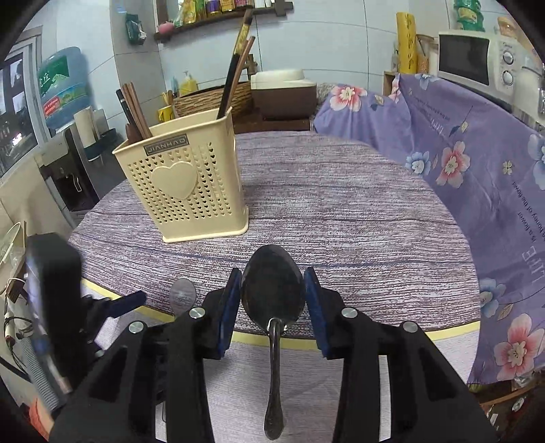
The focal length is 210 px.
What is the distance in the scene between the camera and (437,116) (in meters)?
0.523

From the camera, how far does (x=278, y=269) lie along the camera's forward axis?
11.6 cm

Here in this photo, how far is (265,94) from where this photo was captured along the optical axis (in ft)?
2.035

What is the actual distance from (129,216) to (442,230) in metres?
0.552

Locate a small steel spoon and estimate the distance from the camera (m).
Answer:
[183,295], 0.208 m

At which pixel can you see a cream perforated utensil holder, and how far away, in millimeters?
[184, 191], 229 millimeters

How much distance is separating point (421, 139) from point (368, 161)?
1.716 feet

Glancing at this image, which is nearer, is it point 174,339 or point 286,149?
point 174,339

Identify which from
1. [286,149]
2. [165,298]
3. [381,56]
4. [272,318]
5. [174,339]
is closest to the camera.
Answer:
[174,339]

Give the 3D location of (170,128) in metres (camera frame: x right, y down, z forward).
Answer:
(-0.135, -0.122, 0.236)

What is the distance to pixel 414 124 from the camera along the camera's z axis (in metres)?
0.669

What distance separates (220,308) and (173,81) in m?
1.336

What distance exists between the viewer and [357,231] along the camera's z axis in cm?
26.3

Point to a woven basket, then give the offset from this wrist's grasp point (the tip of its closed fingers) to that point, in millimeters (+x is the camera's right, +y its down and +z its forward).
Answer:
[211,99], offset (-234, -495, 547)

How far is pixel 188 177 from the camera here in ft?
0.710

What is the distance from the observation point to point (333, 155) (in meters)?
0.422

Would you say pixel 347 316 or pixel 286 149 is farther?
pixel 286 149

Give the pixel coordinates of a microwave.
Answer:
[473,61]

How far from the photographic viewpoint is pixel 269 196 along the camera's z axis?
1.113 ft

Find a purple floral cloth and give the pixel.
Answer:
[459, 143]

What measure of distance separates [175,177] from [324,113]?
2.084 feet

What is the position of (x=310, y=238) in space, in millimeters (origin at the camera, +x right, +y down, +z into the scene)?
(48, 23, 264)

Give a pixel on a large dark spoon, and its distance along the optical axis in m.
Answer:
(272,290), 0.110 m
